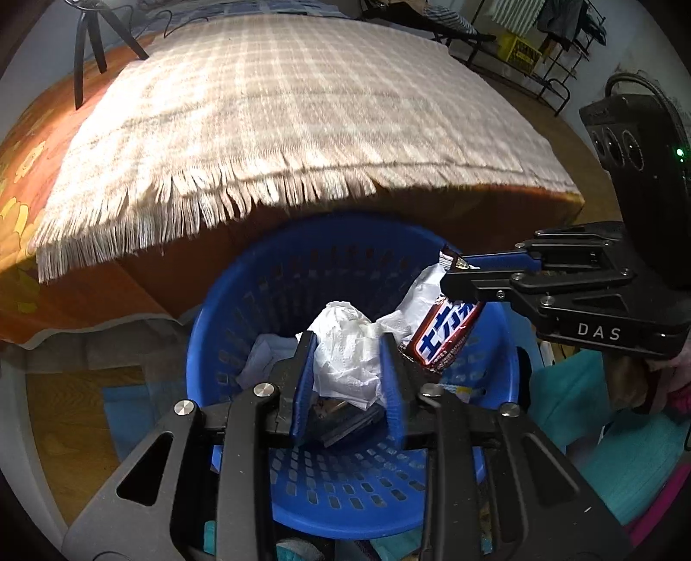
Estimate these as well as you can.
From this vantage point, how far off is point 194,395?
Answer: around 133 mm
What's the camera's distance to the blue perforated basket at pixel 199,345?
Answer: around 147 mm
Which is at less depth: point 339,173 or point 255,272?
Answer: point 339,173
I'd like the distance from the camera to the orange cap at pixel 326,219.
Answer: orange cap not found
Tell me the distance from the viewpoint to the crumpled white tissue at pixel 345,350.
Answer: around 107 mm
